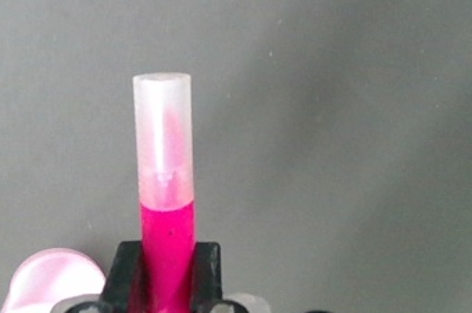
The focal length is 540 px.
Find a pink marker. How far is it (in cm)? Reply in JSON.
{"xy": [161, 94], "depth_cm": 14.2}
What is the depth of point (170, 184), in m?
0.141
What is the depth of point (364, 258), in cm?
49.6
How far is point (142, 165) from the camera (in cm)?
14.7
